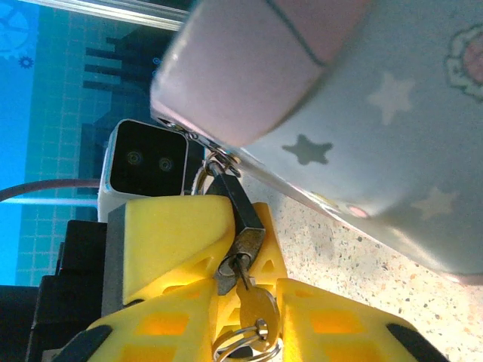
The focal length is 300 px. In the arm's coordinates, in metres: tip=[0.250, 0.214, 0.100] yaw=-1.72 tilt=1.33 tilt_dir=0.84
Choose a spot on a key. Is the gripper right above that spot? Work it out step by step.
Key: at (256, 305)
Going straight down, the gripper lands at: (246, 293)
Gap right in the picture ≈ 0.006 m
Gap up in the picture ≈ -0.003 m
Picture right, in the arm's axes = (cos(yaw), sin(yaw)) = (cos(-1.72), sin(-1.72)) = (-0.149, -0.989)
Picture up, in the arm's axes = (-sin(yaw), cos(yaw)) = (0.989, -0.149)
Move = gap right × picture right + gap up × picture up = 0.006 × (-0.149, -0.989) + (-0.003) × (0.989, -0.149) = (-0.004, -0.005) m
Goal = tip + move = (0.250, 0.214) + (-0.004, -0.005) = (0.246, 0.209) m
Distance to move = √((-0.004)² + (-0.005)²) = 0.006 m
Lined up (within 0.02 m)? 0.006 < 0.02, so yes
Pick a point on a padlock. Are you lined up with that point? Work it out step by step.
Padlock: at (244, 214)
Going straight down, the gripper lands at: (246, 293)
Gap right in the picture ≈ 0.006 m
Gap up in the picture ≈ 0.024 m
Picture right, in the arm's axes = (cos(yaw), sin(yaw)) = (cos(-1.72), sin(-1.72)) = (-0.149, -0.989)
Picture up, in the arm's axes = (-sin(yaw), cos(yaw)) = (0.989, -0.149)
Move = gap right × picture right + gap up × picture up = 0.006 × (-0.149, -0.989) + 0.024 × (0.989, -0.149) = (0.023, -0.010) m
Goal = tip + move = (0.250, 0.214) + (0.023, -0.010) = (0.273, 0.204) m
Distance to move = √(0.023² + (-0.010)²) = 0.025 m
Lined up (within 0.02 m)? 0.025 ≥ 0.02, so no
